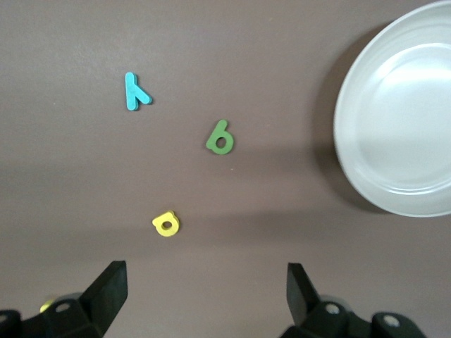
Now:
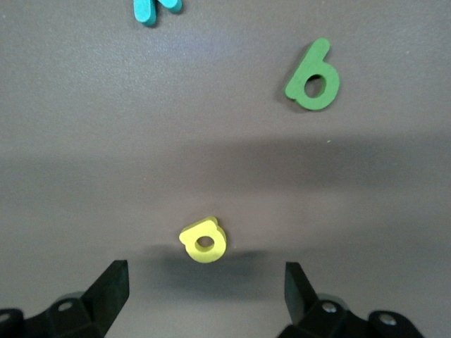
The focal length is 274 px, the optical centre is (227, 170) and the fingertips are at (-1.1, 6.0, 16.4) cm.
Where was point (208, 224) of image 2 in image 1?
[168, 214]
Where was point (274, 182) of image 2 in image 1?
[203, 190]
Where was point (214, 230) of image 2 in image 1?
[172, 218]
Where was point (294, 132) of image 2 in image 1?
[213, 165]
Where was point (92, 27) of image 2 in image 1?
[103, 110]
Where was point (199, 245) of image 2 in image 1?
[163, 226]
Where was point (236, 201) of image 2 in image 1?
[183, 201]
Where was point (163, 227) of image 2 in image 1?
[142, 217]
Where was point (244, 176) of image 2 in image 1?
[187, 187]
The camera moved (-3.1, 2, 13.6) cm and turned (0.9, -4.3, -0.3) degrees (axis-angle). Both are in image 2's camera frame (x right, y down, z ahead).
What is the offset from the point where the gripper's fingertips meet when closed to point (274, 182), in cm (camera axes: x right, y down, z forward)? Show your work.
Same point in image 1: (203, 190)
Lens distortion: small
Without the rotation = (203, 190) rotated by (-0.9, 4.3, 0.3) degrees = (223, 194)
Parallax in x = 223 - 274 = -51 px
Pixels from centre = 223 - 227 = -4 px
Depth = (focal length * move right - pixels from centre * move ahead) / parallax = (274 * (-3.1) - (-4) * 13.6) / (-51) = (-849.4 - (-54.4)) / (-51) = -795 / (-51) = 15.6 cm
Right of the camera = (x - centre x) * depth / focal length = (274 - 227) * 15.6 / 274 = 2.7 cm
Down from the camera = (y - centre y) * depth / focal length = (182 - 170) * 15.6 / 274 = 0.7 cm
From the fingertips = (right, down, depth) - fingertips = (2.7, 0.7, 15.6) - (-1.1, 6.0, 16.4) = (3.8, -5.3, -0.8) cm
If I closed now, would that point be between the fingertips? no
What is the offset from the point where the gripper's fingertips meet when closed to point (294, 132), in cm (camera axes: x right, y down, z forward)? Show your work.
Same point in image 1: (213, 165)
Lens distortion: small
Without the rotation = (213, 165) rotated by (-0.9, 4.3, 0.3) degrees = (234, 169)
Parallax in x = 234 - 294 = -60 px
Pixels from centre = 234 - 227 = 7 px
Depth = (focal length * move right - pixels from centre * move ahead) / parallax = (274 * (-3.1) - 7 * 13.6) / (-60) = (-849.4 - 95.2) / (-60) = -944.6 / (-60) = 15.7 cm
Right of the camera = (x - centre x) * depth / focal length = (294 - 227) * 15.7 / 274 = 3.8 cm
Down from the camera = (y - centre y) * depth / focal length = (132 - 170) * 15.7 / 274 = -2.2 cm
From the fingertips = (right, down, depth) - fingertips = (3.8, -2.2, 15.7) - (-1.1, 6.0, 16.4) = (4.9, -8.2, -0.7) cm
If I closed now, would that point be between the fingertips? no
